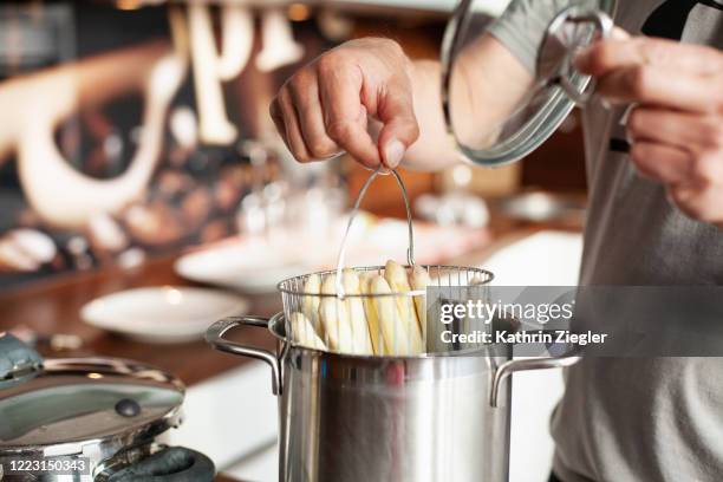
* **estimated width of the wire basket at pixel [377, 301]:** 13.7 centimeters.
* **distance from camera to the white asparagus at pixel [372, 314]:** 85.2 centimeters.
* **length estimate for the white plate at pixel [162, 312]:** 24.3 centimeters.
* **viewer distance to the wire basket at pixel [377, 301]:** 84.9 centimeters.
